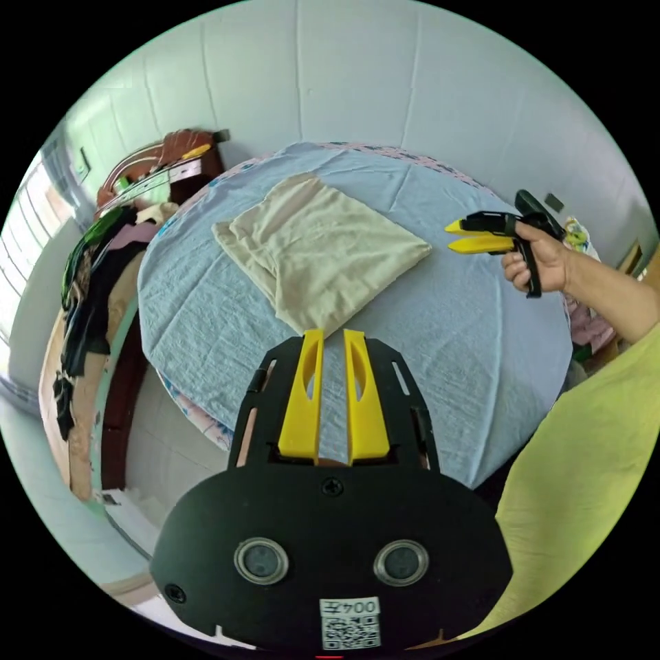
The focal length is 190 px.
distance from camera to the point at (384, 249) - 42 centimetres
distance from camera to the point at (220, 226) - 44 centimetres
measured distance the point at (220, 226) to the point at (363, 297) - 45 centimetres
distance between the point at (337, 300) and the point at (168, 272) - 50 centimetres
